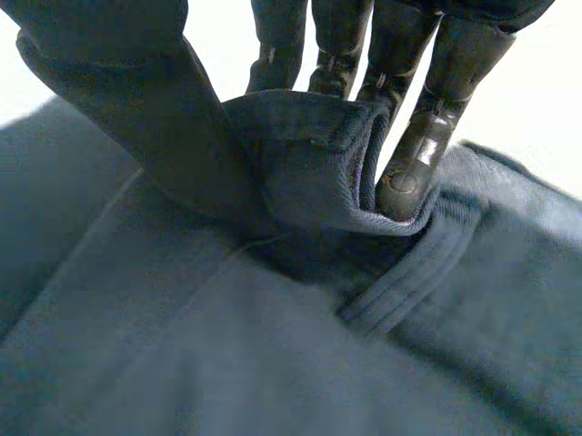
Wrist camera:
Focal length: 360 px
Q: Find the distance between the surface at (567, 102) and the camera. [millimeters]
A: The surface at (567, 102) sits about 670 mm away.
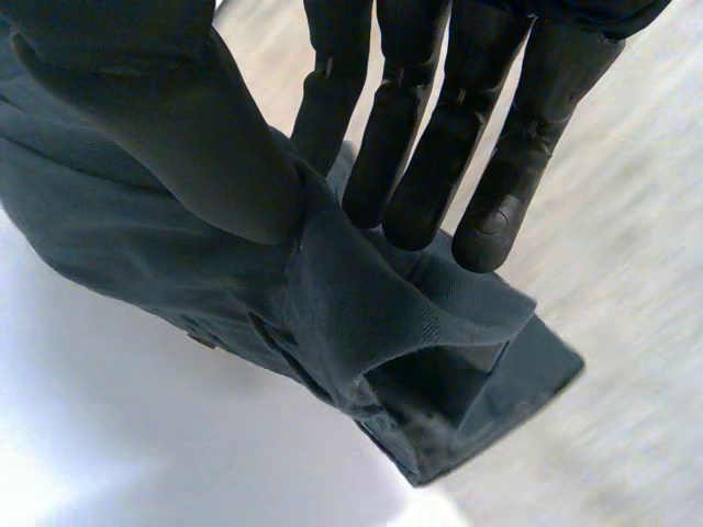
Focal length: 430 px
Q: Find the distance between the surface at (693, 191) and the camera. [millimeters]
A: The surface at (693, 191) sits about 488 mm away.
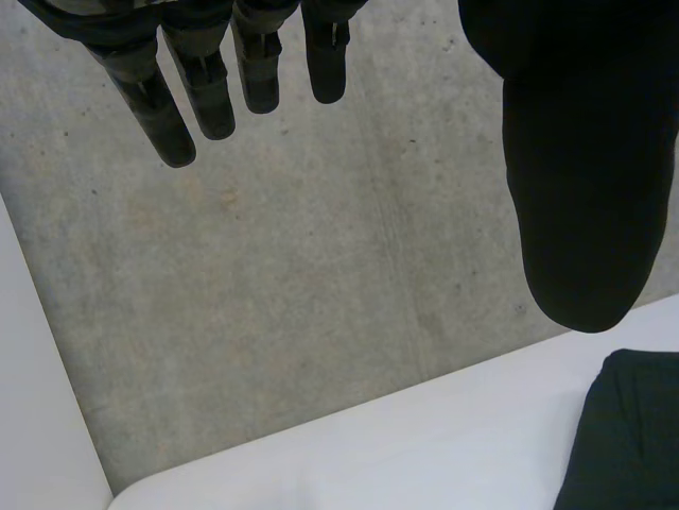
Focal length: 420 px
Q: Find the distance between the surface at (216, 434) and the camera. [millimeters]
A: The surface at (216, 434) sits about 708 mm away.
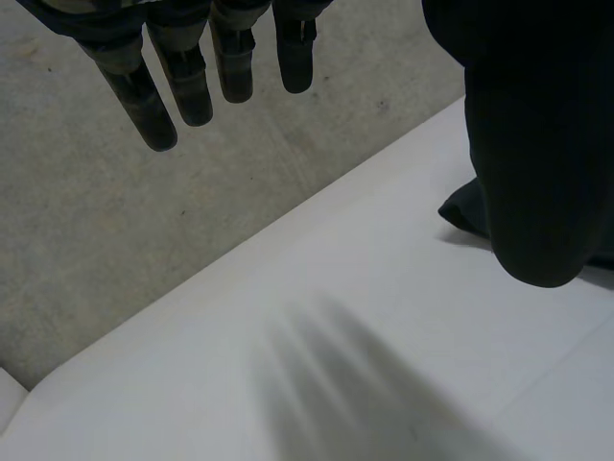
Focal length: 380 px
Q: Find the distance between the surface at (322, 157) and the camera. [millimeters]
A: The surface at (322, 157) sits about 702 mm away.
